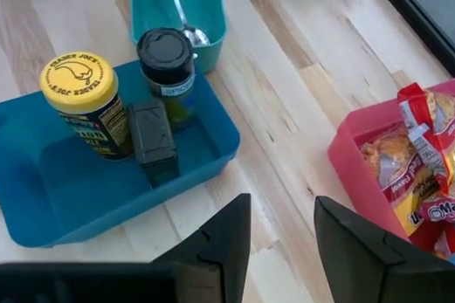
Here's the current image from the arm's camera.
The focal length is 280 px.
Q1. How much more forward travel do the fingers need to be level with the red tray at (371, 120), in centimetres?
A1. Looking down the gripper's axis, the fingertips are behind the red tray at (371, 120) by 20.4 centimetres.

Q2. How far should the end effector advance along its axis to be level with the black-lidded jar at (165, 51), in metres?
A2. Measured along the approach axis, the fingertips are short of the black-lidded jar at (165, 51) by 0.149 metres.

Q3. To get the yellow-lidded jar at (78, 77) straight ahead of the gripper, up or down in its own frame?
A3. In gripper coordinates, the vertical direction toward the yellow-lidded jar at (78, 77) is up.

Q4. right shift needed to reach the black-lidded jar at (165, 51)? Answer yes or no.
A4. No.

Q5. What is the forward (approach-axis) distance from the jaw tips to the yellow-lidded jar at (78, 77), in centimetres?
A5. The axial distance from the jaws to the yellow-lidded jar at (78, 77) is 11.2 centimetres.

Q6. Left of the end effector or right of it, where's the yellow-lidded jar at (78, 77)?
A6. To grasp the yellow-lidded jar at (78, 77), the jaws have to slide left.

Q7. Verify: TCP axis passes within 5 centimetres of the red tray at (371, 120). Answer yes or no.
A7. No.

